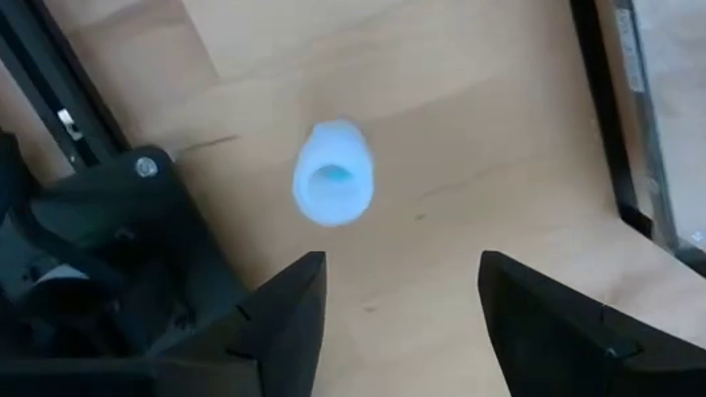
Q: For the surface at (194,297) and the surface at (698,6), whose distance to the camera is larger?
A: the surface at (194,297)
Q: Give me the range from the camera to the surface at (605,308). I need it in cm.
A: ~7.2 centimetres
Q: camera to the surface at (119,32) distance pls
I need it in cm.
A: ~20.6 centimetres
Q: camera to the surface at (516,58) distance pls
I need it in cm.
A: ~21.1 centimetres
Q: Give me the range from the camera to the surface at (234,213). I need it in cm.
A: ~23.8 centimetres
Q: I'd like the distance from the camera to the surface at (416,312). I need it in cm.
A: ~26.2 centimetres
